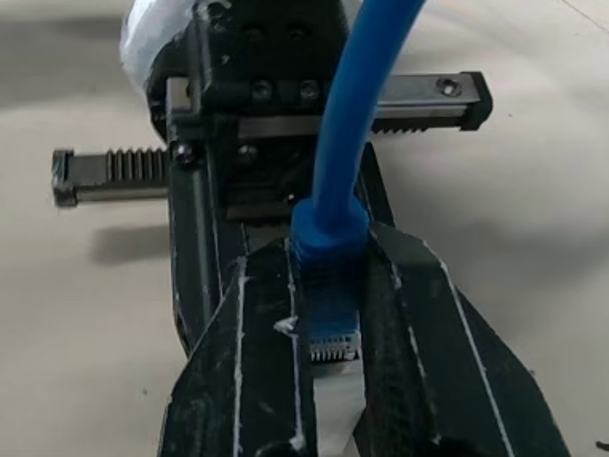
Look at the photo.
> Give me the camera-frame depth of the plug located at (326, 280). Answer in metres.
0.089
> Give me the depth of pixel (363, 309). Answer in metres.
0.090
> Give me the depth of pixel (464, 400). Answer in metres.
0.064
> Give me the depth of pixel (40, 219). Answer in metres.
0.168
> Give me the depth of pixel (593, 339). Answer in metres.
0.165
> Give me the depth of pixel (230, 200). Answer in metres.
0.128
